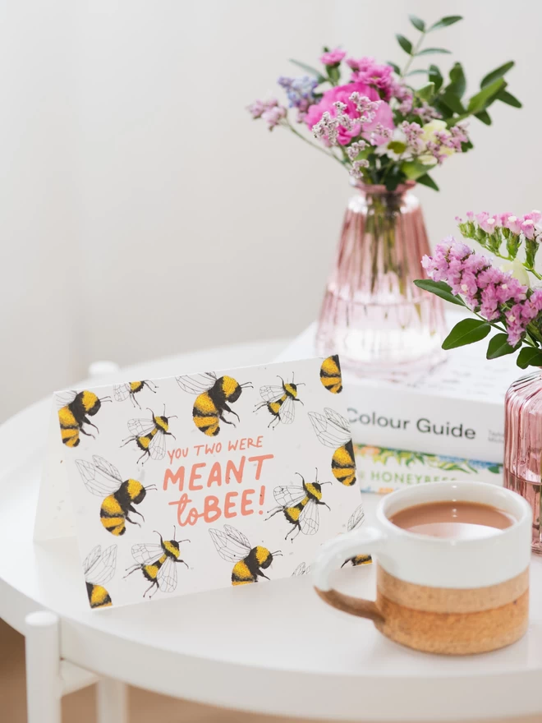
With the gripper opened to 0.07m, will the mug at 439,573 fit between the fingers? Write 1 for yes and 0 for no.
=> 0
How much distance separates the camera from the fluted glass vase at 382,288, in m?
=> About 1.020m from the camera.
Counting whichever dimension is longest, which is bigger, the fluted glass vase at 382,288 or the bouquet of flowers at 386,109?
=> The bouquet of flowers is physically larger.
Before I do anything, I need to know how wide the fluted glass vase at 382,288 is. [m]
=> Just about 0.083m.
